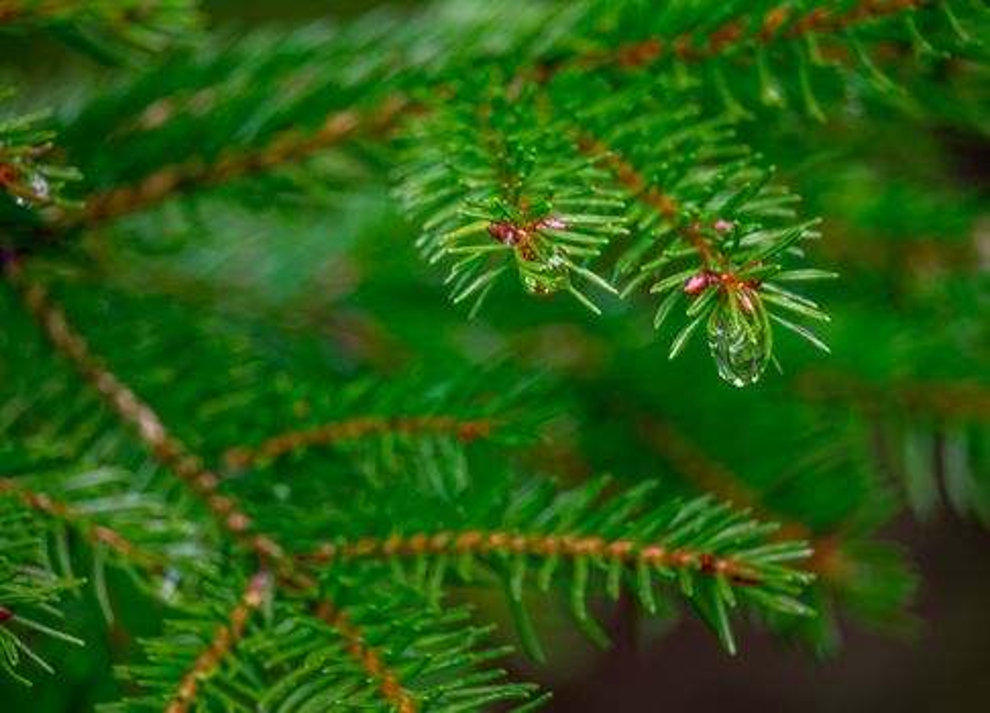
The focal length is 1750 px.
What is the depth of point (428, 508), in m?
0.217
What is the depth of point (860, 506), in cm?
27.2
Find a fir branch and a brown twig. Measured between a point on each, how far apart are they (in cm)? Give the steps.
Fir branch: at (579, 549), depth ~ 21.1 cm
Brown twig: at (536, 551), depth ~ 21.2 cm
Gap across the image ~ 0.5 cm
Depth gap = 21.2 - 21.1 = 0.1 cm
Total distance = sqrt(gap across the image**2 + depth gap**2) = sqrt(0.5**2 + 0.1**2) = 0.5 cm
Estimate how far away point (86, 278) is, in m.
0.259
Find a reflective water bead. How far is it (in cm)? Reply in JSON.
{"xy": [740, 341], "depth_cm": 18.6}
